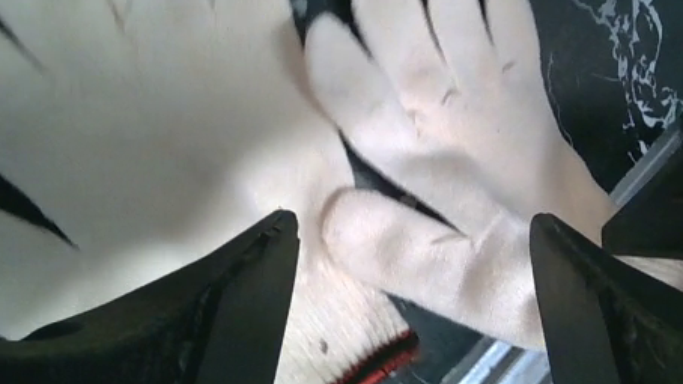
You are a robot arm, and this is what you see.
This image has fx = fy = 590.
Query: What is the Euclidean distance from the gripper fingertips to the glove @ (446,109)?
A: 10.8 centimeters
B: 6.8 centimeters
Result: A: 10.8 centimeters
